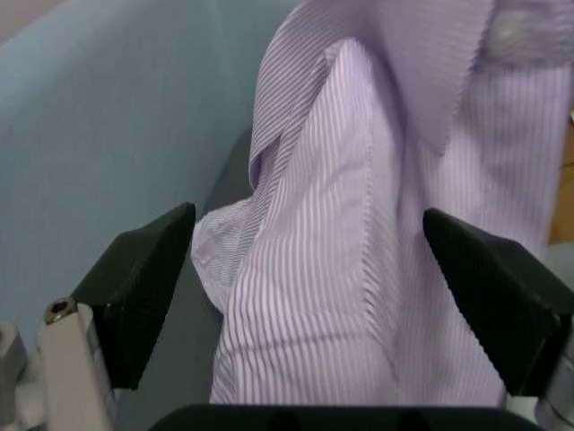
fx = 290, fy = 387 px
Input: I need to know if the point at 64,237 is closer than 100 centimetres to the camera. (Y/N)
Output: Y
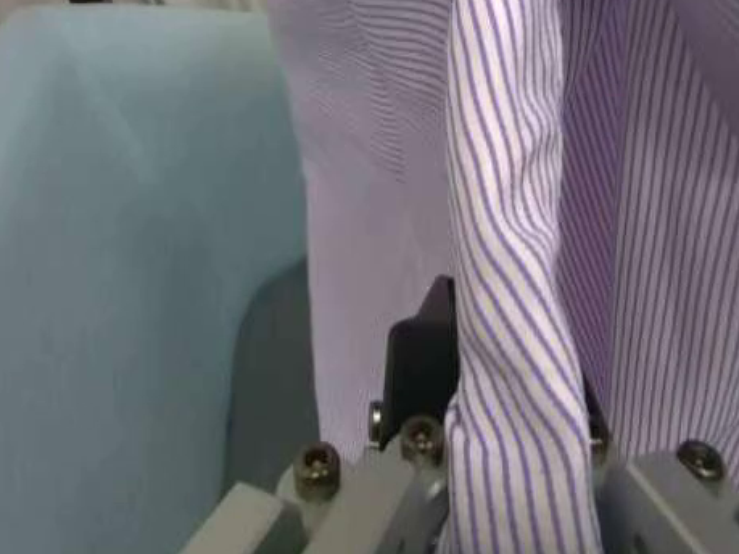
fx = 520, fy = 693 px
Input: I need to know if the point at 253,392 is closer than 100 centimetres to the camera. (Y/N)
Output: Y
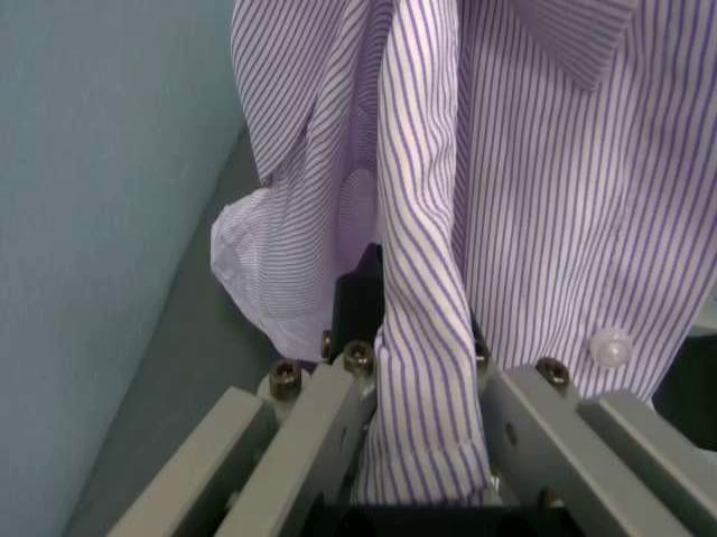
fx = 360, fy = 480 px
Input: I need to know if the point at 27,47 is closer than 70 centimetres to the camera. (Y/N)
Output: Y
